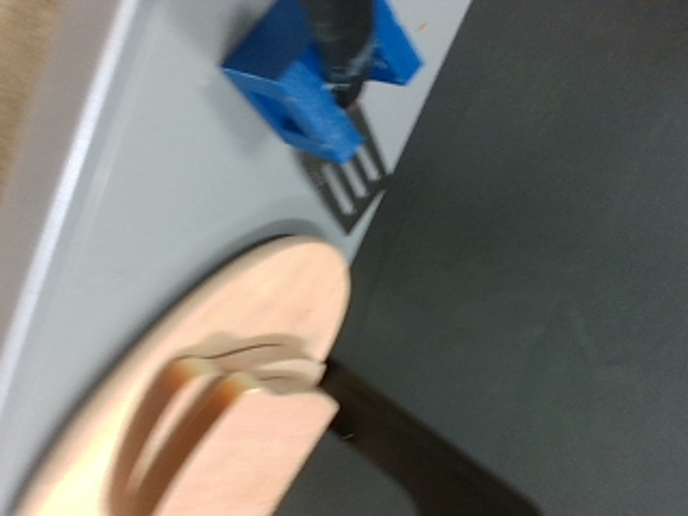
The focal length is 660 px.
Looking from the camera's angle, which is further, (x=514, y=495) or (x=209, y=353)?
(x=514, y=495)

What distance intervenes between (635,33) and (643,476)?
0.292 m

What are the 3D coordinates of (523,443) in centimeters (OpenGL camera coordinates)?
(11.9, -13.3, -46.5)

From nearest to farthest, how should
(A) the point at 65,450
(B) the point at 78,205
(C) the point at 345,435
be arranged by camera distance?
(B) the point at 78,205, (A) the point at 65,450, (C) the point at 345,435

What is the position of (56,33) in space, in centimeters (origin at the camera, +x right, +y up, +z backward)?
(-9.3, 7.0, -20.8)

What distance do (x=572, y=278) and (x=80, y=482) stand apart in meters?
0.331

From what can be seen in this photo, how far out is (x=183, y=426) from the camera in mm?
252

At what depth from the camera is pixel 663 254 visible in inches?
16.78

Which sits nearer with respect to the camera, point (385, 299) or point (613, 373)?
point (613, 373)

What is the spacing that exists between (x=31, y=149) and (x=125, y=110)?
0.033m

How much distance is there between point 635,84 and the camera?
0.446m

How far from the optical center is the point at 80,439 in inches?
9.72

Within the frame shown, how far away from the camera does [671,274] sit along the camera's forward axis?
423mm

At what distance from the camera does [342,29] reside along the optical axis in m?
0.188

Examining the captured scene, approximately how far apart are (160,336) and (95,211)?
0.191 feet

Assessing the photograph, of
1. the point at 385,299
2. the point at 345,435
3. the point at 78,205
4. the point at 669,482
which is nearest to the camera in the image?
the point at 78,205

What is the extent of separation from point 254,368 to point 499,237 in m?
0.260

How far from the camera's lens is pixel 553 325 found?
45.5 cm

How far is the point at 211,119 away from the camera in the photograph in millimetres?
243

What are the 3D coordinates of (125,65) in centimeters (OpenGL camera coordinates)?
(-7.2, 6.0, -20.8)

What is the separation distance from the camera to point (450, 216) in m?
0.507

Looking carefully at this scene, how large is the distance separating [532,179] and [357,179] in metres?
0.190

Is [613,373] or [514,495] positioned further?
[613,373]
